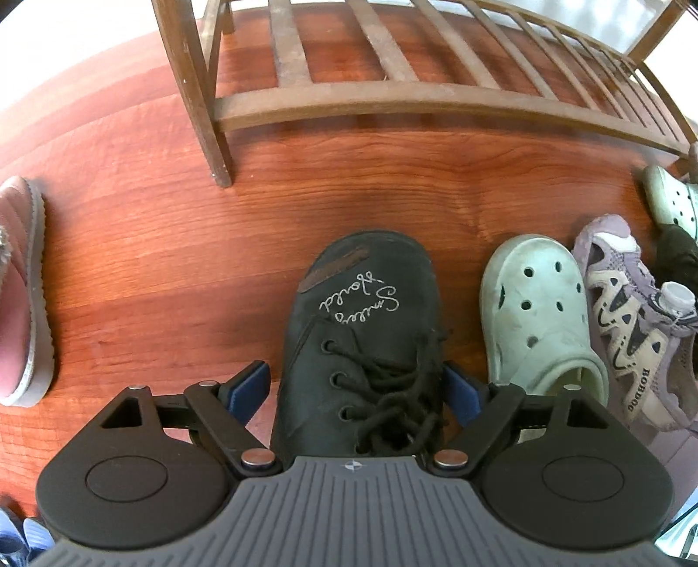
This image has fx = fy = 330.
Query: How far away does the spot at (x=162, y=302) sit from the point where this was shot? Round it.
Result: 7 inches
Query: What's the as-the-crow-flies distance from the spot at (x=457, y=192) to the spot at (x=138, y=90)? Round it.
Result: 12 inches
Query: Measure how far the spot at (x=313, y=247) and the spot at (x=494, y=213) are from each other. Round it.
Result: 5 inches
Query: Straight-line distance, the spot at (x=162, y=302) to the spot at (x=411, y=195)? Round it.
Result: 7 inches
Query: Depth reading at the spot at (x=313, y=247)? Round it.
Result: 8 inches
